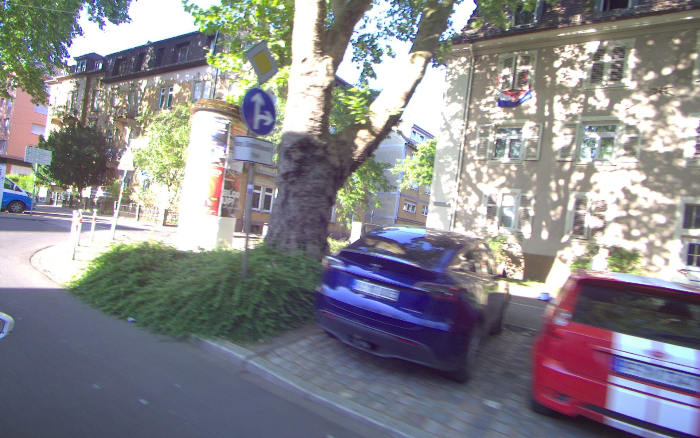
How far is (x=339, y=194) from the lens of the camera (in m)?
7.10

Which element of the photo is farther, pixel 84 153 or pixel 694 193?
pixel 84 153

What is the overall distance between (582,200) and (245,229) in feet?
69.5

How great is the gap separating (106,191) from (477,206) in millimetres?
29135

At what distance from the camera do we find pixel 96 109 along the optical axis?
35550 mm

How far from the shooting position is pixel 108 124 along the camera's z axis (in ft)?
111

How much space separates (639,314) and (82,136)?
3806 centimetres

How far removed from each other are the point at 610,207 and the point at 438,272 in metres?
13.6

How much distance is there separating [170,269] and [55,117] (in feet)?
142

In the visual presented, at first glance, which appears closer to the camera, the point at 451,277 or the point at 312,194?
the point at 451,277

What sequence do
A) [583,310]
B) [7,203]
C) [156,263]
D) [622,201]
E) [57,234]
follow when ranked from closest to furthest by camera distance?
[583,310] → [156,263] → [57,234] → [622,201] → [7,203]

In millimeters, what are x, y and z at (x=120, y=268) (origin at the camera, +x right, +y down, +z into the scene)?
(-3534, 590, 5508)

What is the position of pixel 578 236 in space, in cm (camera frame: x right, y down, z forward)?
(886, 30, 1405)

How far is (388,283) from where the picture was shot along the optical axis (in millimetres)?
3593

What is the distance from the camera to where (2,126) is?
48.6 m

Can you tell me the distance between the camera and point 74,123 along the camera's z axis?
36.5 m

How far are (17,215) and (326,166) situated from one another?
64.2 feet

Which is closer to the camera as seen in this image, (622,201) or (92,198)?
(622,201)

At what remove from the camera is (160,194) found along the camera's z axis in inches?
1053

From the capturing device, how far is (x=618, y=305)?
3044 millimetres

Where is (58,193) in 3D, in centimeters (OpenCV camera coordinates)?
(-2864, -333, 3509)

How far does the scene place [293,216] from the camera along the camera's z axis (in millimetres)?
6293

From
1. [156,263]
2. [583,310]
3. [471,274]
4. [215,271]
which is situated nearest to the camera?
[583,310]
